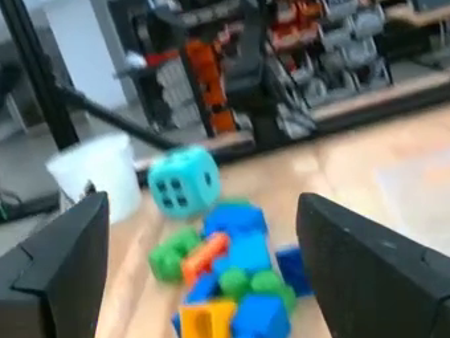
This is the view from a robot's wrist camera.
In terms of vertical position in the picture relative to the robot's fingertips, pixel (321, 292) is further down.
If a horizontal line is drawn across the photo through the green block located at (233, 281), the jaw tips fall above it.
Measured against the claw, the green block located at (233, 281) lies right.
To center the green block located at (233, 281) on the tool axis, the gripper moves 1.9 inches to the right and 7.9 inches down.
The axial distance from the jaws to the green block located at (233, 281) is 8.6 inches.
